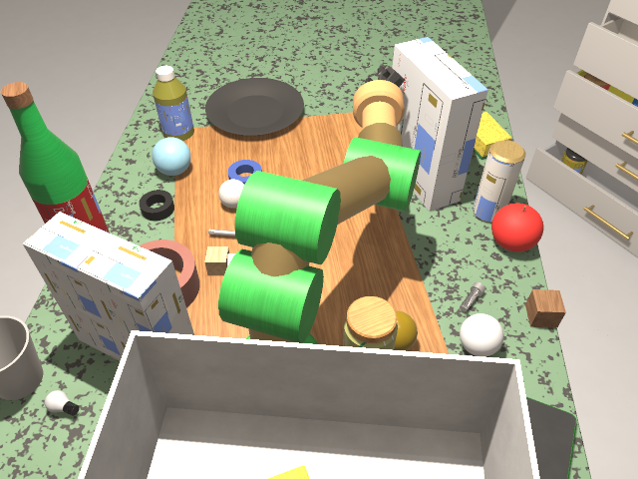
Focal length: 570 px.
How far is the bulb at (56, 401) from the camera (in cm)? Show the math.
Actual span ~ 4.0 cm
Edge pixels: (45, 399), (78, 405)
Apparent span = sqrt((78 - 45)**2 + (405 - 399)**2) = 34 px
Depth = focal length * actual span / apparent span = 570 * 4.0 / 34 = 67.1 cm
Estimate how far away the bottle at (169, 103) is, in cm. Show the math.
Actual span ~ 5.7 cm
Edge pixels: (157, 107), (188, 99)
Apparent span = sqrt((188 - 157)**2 + (107 - 99)**2) = 32 px
Depth = focal length * actual span / apparent span = 570 * 5.7 / 32 = 101.5 cm
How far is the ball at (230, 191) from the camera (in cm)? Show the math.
Actual span ~ 4.4 cm
Edge pixels: (225, 205), (234, 180)
Apparent span = sqrt((234 - 225)**2 + (205 - 180)**2) = 27 px
Depth = focal length * actual span / apparent span = 570 * 4.4 / 27 = 92.9 cm
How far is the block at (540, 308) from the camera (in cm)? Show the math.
Actual span ~ 5.0 cm
Edge pixels: (526, 308), (564, 308)
Apparent span = 564 - 526 = 38 px
Depth = focal length * actual span / apparent span = 570 * 5.0 / 38 = 75.0 cm
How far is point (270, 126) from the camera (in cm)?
109.2
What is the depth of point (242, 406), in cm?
69.2
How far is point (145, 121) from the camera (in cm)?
111.8
